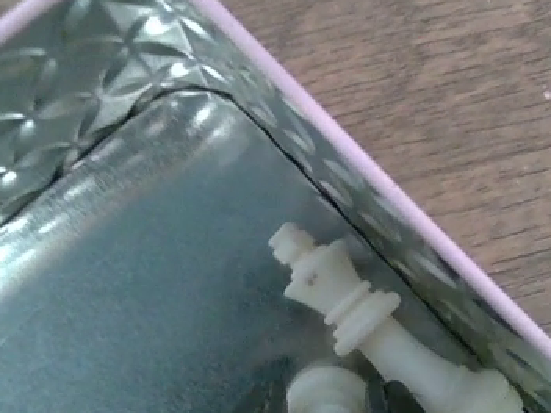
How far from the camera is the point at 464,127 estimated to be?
0.115 m

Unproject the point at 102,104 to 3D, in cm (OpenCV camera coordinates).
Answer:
(-2.8, -1.6, 10.0)

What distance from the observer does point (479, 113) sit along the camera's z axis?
11.5cm

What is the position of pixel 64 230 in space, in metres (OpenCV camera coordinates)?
(-0.036, 0.004, 0.106)

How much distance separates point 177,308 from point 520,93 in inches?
2.98

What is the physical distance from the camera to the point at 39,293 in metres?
0.106

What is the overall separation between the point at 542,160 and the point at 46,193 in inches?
3.57

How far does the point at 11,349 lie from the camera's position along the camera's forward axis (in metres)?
0.106

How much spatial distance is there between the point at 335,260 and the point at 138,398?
0.132 ft

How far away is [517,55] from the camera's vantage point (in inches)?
4.57

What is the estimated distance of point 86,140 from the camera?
0.106 meters

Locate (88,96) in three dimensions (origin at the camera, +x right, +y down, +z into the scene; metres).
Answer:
(-0.028, -0.017, 0.094)

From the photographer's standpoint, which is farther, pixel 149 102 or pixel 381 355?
pixel 149 102

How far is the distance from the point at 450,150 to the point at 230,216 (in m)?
0.044

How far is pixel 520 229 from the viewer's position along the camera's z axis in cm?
11.2

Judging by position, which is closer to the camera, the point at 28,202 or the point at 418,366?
the point at 418,366

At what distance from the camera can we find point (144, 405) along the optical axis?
0.335 ft

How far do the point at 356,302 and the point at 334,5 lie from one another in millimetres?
61

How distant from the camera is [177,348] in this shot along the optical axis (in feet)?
0.336

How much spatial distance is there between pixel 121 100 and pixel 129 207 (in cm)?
1.8

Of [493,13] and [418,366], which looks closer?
[418,366]
